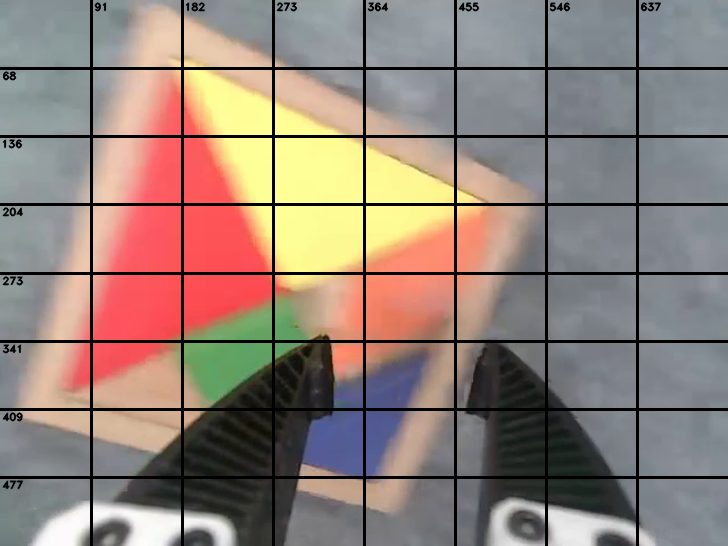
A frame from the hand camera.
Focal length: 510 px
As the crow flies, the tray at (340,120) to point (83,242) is 3.2 inches.
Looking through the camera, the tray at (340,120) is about 6.1 inches away.
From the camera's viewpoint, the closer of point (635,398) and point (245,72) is point (245,72).
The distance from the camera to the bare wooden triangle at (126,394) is 6.3 inches.
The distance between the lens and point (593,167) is 7.1 inches.
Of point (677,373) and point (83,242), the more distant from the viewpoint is point (677,373).
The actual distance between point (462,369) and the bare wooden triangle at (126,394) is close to 4.4 inches.
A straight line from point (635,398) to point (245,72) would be 7.3 inches long.
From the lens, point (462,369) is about 7.3 inches away.
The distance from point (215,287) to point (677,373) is 7.1 inches.
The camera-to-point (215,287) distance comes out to 6.2 inches.
